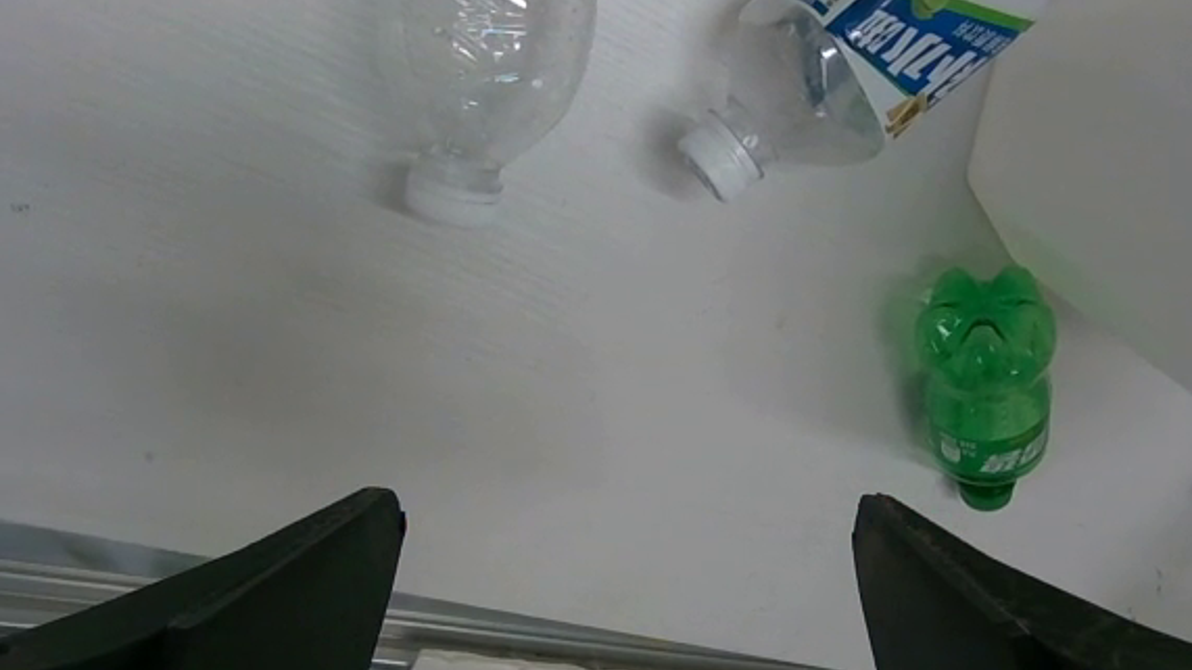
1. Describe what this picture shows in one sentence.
Two clear plastic bottles with white caps and a green plastic bottle lie on a white surface, with two dark gripper fingers at the bottom of the view.
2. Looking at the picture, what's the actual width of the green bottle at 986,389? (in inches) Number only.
2.4
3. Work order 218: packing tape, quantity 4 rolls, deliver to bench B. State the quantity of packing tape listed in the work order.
4 rolls
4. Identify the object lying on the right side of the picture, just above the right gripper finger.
It is a green plastic bottle.
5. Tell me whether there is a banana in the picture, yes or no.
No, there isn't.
